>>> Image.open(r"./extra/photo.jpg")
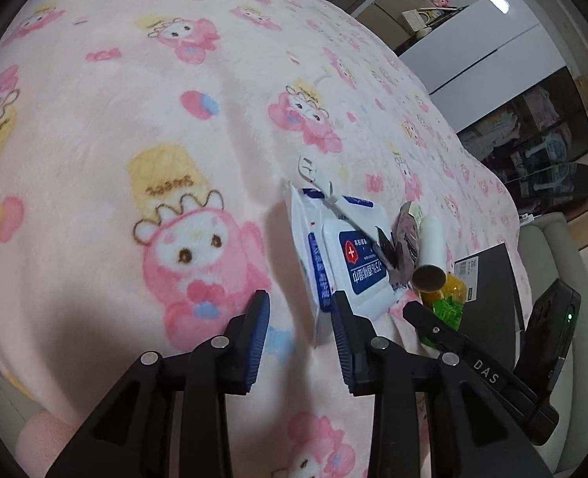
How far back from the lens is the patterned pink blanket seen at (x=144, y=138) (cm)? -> 10.3 cm
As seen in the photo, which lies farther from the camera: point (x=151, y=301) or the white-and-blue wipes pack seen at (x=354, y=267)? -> The white-and-blue wipes pack seen at (x=354, y=267)
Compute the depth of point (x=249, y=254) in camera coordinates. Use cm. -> 12.8 cm
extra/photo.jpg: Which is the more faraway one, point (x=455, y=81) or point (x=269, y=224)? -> Point (x=455, y=81)
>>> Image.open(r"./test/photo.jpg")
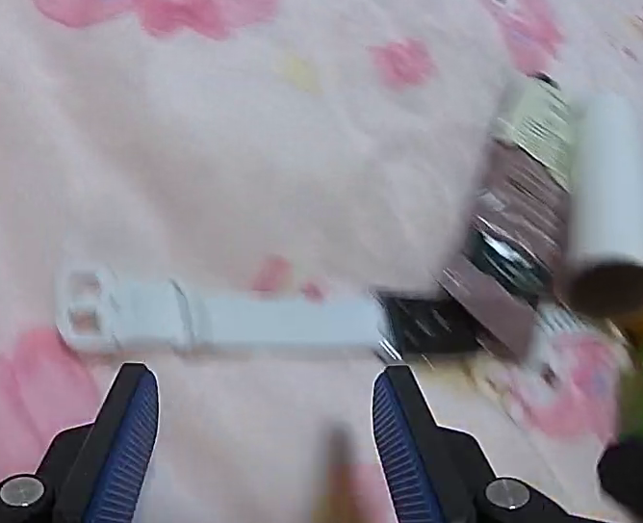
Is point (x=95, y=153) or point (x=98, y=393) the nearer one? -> Point (x=98, y=393)
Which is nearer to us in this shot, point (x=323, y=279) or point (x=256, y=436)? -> Point (x=256, y=436)
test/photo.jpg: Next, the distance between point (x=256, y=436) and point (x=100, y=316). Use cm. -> 4.7 cm
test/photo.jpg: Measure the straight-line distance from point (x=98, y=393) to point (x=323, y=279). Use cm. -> 7.0 cm
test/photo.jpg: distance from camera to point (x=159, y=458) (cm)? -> 12.4 cm
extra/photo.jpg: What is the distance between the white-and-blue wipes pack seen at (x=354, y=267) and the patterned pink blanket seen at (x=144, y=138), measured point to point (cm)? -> 15.3 cm
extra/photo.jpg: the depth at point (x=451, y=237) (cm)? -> 35.5 cm
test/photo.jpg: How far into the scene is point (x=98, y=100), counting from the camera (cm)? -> 15.2 cm
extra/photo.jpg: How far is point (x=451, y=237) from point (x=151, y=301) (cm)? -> 43.2 cm
